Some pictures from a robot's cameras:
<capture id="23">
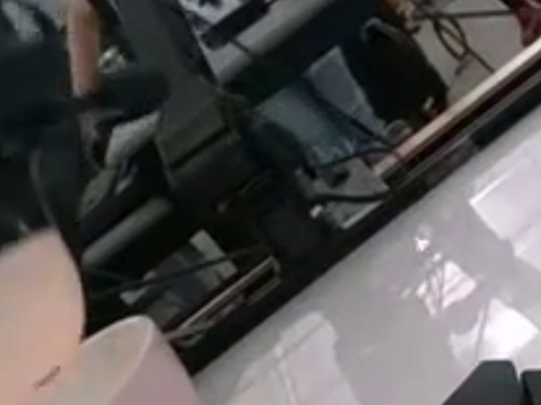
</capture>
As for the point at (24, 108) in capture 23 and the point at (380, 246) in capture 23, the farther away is the point at (380, 246) in capture 23.
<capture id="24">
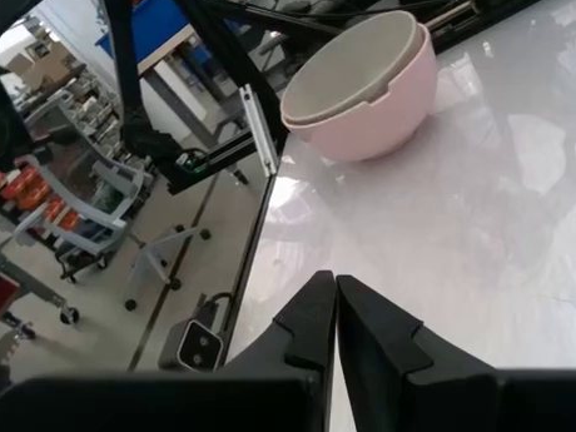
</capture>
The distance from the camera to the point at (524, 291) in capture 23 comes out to 0.475 m.
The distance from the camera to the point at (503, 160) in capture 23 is 0.676 m.
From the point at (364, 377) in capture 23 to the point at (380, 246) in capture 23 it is 0.193 m.
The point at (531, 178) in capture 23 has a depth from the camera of 0.604 m.
